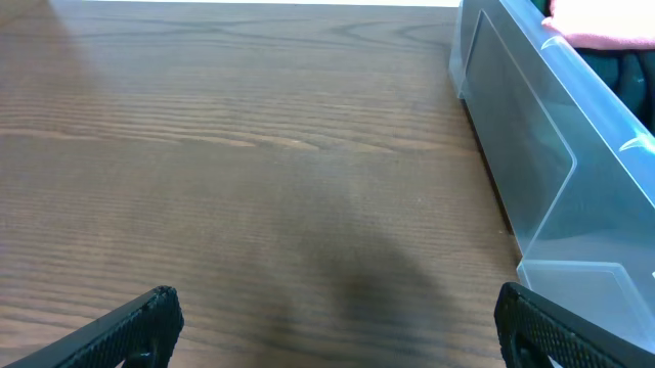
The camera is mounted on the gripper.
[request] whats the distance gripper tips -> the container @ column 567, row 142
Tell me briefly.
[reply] 143 millimeters from the fingertips.
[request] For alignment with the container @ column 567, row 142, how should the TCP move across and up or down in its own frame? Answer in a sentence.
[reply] The gripper should go 115 millimeters to the right and 21 millimeters up.
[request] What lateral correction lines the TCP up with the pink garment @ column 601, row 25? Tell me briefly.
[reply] Just about 141 millimeters to the right.
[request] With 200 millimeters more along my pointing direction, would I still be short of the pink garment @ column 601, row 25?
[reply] No
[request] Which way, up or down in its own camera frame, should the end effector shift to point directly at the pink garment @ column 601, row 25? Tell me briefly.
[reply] Move the hand up.
